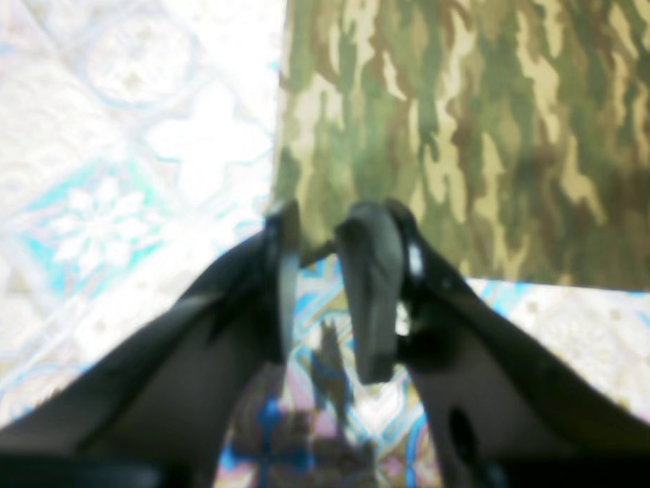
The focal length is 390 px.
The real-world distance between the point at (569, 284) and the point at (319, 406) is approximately 17.8 cm.
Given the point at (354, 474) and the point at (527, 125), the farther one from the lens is the point at (527, 125).
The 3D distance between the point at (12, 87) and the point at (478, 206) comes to 31.9 cm.
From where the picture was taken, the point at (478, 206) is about 25.4 cm away.
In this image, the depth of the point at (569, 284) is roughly 24.4 cm.
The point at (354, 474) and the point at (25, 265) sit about 22.9 cm from each other.
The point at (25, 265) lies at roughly 23.3 cm from the camera.
